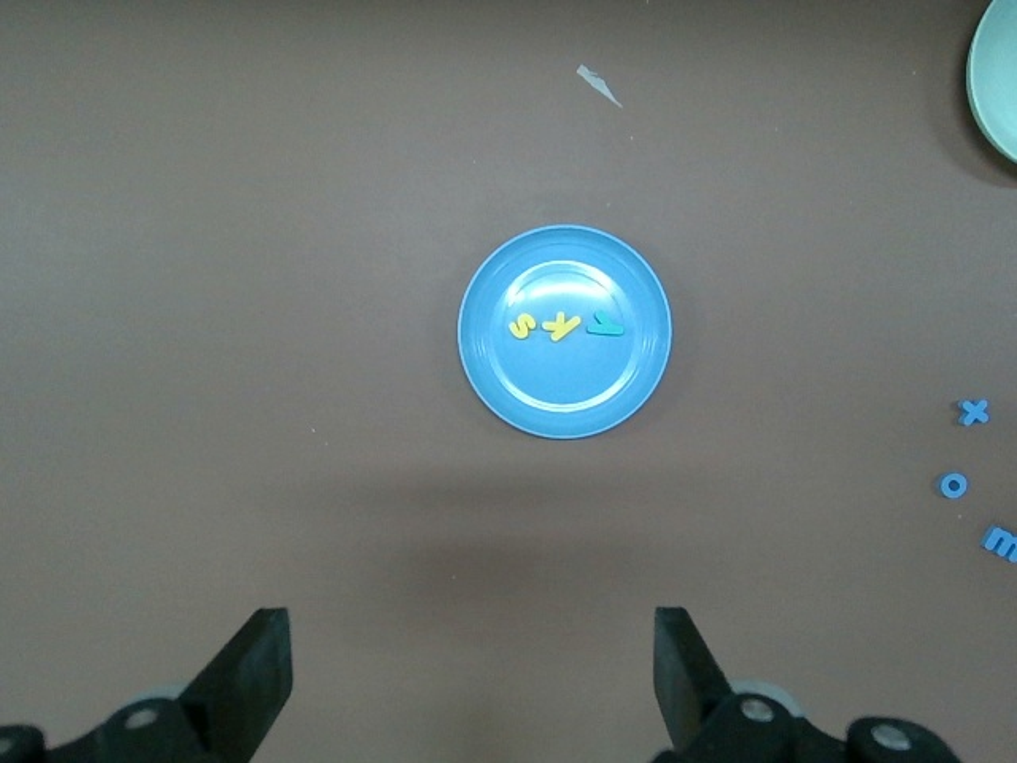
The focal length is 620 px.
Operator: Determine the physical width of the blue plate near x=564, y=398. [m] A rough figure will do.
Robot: 0.20
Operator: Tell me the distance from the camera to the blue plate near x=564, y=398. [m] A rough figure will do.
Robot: 0.59
